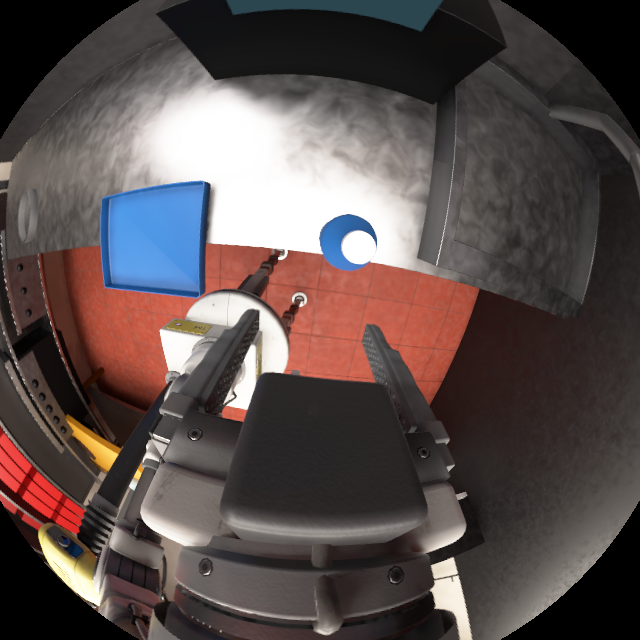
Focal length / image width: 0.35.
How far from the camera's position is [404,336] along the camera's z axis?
1.556 meters

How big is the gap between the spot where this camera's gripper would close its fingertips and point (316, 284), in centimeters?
124.6

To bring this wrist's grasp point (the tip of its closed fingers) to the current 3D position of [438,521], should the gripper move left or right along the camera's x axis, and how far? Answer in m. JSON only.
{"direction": "right", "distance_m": 0.035}

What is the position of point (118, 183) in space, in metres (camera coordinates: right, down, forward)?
(-0.548, -0.371, 0.337)

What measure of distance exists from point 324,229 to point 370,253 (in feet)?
0.308

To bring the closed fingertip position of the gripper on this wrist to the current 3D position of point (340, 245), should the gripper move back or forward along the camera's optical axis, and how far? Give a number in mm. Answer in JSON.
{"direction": "forward", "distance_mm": 101}

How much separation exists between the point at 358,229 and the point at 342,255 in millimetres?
41

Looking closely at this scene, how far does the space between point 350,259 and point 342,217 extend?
0.087 metres

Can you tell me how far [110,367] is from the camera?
1698 millimetres

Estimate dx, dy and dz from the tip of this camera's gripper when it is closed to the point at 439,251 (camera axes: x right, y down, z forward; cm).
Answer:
(22.9, -13.3, 19.0)

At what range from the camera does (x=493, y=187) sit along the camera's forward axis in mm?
367

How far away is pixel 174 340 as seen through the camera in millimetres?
472

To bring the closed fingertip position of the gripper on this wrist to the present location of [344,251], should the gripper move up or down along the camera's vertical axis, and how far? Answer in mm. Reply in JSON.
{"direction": "up", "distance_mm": 81}

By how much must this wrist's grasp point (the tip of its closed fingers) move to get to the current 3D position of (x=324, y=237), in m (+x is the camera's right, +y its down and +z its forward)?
(0.012, -0.120, 0.125)

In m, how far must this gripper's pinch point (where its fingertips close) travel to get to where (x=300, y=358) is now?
1.481

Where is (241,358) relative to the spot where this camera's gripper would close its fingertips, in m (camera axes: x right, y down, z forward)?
(-0.040, 0.018, -0.045)

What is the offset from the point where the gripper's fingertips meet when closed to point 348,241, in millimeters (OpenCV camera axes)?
(37, -91, 63)

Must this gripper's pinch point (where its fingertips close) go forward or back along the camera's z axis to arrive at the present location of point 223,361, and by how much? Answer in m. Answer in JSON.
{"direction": "back", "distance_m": 0.070}

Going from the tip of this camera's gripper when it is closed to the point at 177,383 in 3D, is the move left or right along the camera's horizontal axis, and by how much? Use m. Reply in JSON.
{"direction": "left", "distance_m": 0.253}

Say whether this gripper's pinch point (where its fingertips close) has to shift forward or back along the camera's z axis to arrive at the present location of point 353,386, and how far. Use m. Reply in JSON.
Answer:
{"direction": "back", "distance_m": 0.120}
